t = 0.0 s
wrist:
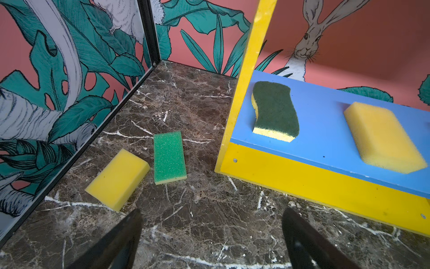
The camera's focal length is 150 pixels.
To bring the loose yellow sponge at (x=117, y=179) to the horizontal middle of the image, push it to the right.
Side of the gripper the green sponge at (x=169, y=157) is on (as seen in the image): left
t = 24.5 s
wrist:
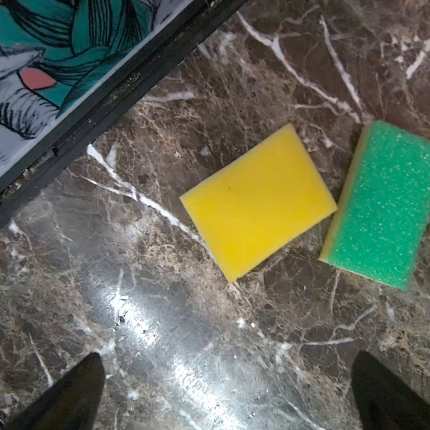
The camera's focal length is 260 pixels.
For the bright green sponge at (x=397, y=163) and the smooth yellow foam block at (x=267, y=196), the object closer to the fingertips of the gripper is the smooth yellow foam block.
